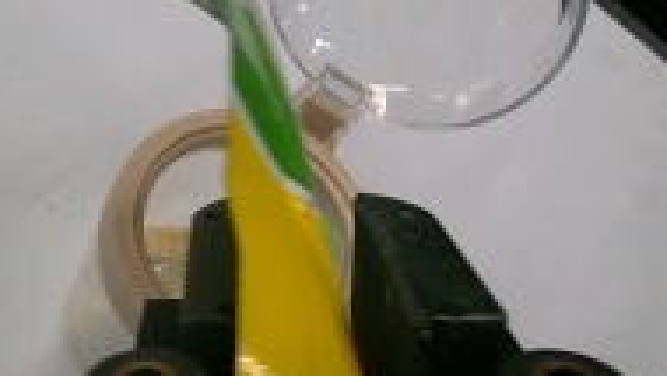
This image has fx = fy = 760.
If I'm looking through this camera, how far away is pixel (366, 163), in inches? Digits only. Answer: 14
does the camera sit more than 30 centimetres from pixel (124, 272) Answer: no
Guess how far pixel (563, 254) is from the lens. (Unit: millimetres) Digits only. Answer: 381
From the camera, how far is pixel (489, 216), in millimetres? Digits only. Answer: 372
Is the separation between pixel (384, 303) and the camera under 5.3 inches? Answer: yes
